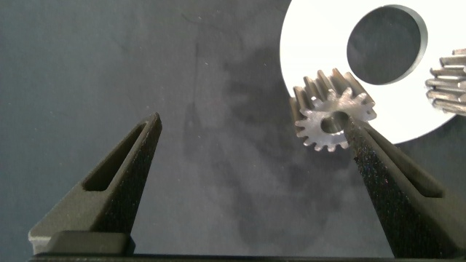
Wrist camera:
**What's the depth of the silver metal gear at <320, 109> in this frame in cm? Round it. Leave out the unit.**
12

